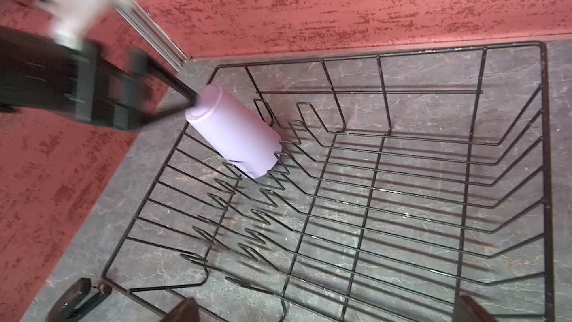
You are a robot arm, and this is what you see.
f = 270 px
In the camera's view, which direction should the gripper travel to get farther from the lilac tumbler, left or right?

Right

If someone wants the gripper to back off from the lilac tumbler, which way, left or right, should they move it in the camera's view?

Right

